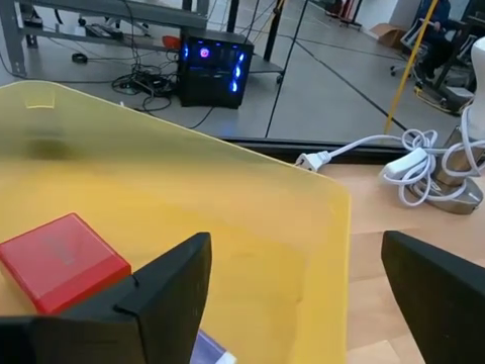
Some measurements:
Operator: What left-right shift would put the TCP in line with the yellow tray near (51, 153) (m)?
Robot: 0.187 m to the left.
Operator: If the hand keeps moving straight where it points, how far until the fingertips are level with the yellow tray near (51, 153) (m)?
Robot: 0.163 m.
